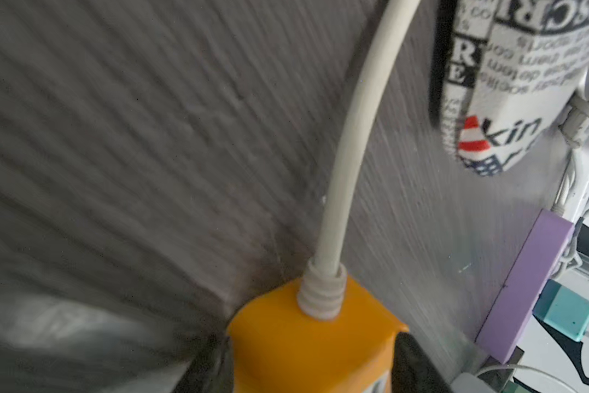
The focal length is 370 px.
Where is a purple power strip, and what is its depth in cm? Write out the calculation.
Position in the image: (552, 230)
Opposite edges: (490, 354), (559, 216)
Apparent span = sqrt((559 - 490)**2 + (354 - 216)**2) = 154 px
Real span ~ 15.0 cm
Distance = focal length * real span / apparent span = 370 * 15.0 / 154 = 36.0 cm
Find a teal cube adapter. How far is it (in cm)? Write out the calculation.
Position in the image: (563, 307)
Opposite edges: (554, 327), (575, 292)
Apparent span = sqrt((575 - 554)**2 + (327 - 292)**2) = 41 px
Real span ~ 4.0 cm
Distance = focal length * real span / apparent span = 370 * 4.0 / 41 = 36.1 cm
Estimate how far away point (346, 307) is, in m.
0.099
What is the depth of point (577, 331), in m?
0.362
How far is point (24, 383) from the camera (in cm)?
6.4
